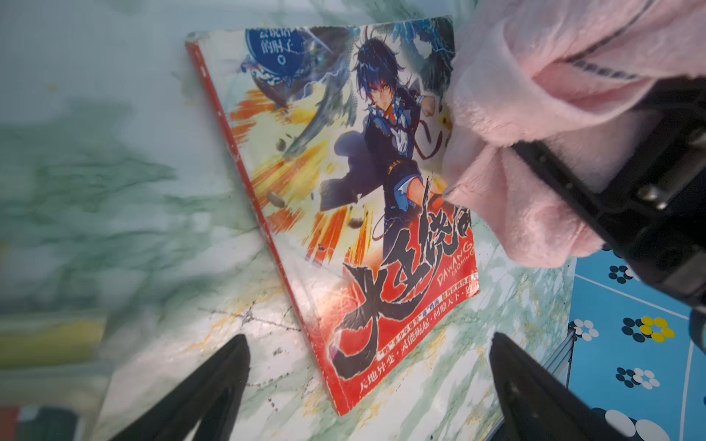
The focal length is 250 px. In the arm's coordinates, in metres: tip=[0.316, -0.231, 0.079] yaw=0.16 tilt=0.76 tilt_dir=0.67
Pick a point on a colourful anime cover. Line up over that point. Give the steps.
Colourful anime cover: at (332, 111)
Spot straight below the gripper: (307, 298)
Offset right in the picture ≈ 0.017 m
Offset up in the picture ≈ 0.092 m
Picture right, in the arm's axes = (cos(yaw), sin(yaw)) = (cos(0.16), sin(0.16)) = (0.987, 0.159)
Picture up, in the arm's axes = (-sin(yaw), cos(yaw)) = (-0.159, 0.987)
Move = offset right × picture right + offset up × picture up = 0.017 × (0.987, 0.159) + 0.092 × (-0.159, 0.987) = (0.002, 0.094) m
Target = tip + move = (0.316, -0.231) + (0.002, 0.094) = (0.318, -0.137) m
Distance to move = √(0.002² + 0.094²) = 0.094 m
Lined up before the move (within 0.02 m)? 0.094 ≥ 0.02, so no
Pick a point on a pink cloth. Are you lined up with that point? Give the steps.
Pink cloth: at (557, 63)
Spot straight below the gripper: (307, 298)
Offset right in the picture ≈ 0.066 m
Offset up in the picture ≈ 0.101 m
Picture right, in the arm's axes = (cos(yaw), sin(yaw)) = (cos(0.16), sin(0.16)) = (0.987, 0.159)
Picture up, in the arm's axes = (-sin(yaw), cos(yaw)) = (-0.159, 0.987)
Move = offset right × picture right + offset up × picture up = 0.066 × (0.987, 0.159) + 0.101 × (-0.159, 0.987) = (0.049, 0.110) m
Target = tip + move = (0.316, -0.231) + (0.049, 0.110) = (0.365, -0.121) m
Distance to move = √(0.049² + 0.110²) = 0.120 m
Lined up (within 0.02 m)? 0.120 ≥ 0.02, so no
